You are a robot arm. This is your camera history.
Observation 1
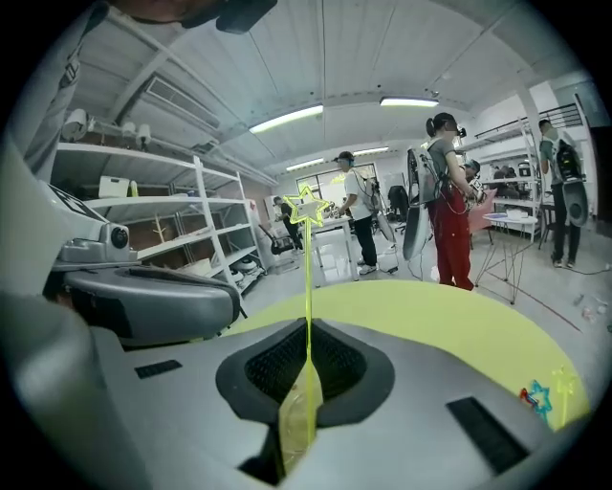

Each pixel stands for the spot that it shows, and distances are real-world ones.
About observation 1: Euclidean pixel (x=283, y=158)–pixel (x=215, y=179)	2.73 metres
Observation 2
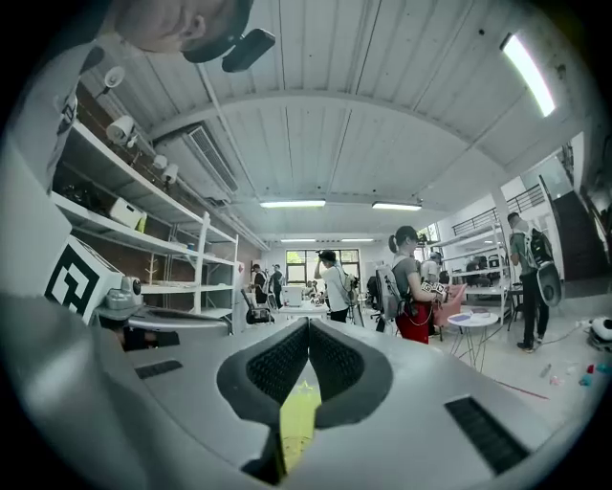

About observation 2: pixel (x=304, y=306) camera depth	1.90 metres
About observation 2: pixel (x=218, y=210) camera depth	2.74 metres
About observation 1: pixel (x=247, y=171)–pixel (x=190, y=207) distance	2.59 metres
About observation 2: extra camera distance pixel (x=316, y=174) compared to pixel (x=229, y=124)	1.08 metres
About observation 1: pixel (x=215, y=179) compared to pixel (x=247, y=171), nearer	pixel (x=215, y=179)
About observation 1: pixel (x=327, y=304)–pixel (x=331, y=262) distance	2.51 metres
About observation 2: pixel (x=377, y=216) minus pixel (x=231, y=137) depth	2.39 metres
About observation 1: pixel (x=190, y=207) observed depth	1.60 metres
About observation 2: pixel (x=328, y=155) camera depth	2.02 metres
